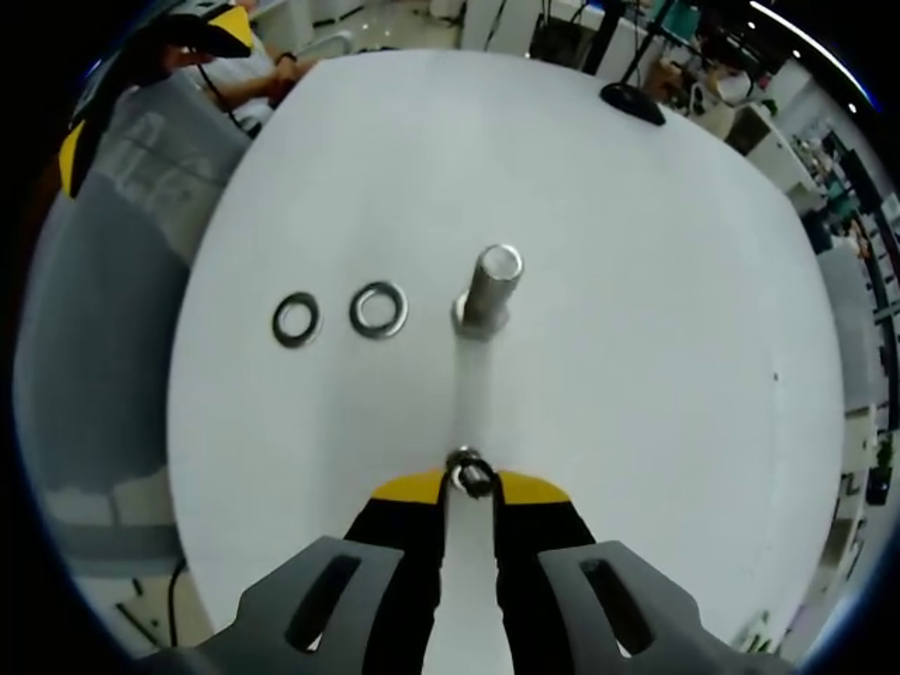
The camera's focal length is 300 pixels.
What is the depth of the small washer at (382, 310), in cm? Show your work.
Physical size ~ 3.5 cm
Endpoints: (350, 310), (407, 310)
Size in the image = 407 - 350 = 57 px
Distance = focal length * physical size / size in the image = 300 * 3.5 / 57 = 18.4 cm
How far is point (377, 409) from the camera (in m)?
0.158
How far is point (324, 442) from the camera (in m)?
0.151
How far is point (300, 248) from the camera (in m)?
0.179
